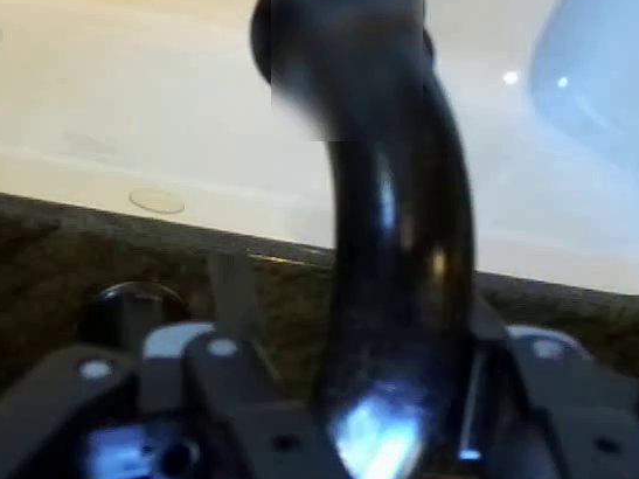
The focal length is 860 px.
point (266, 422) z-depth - 10.1 cm
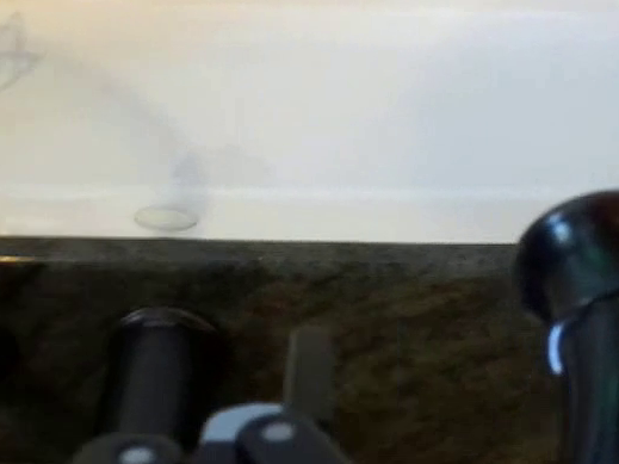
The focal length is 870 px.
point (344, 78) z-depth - 51.4 cm
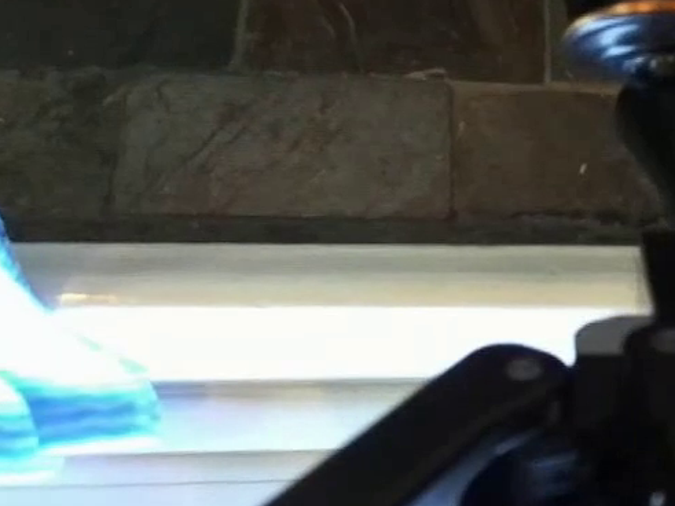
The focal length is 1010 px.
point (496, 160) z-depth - 31.9 cm
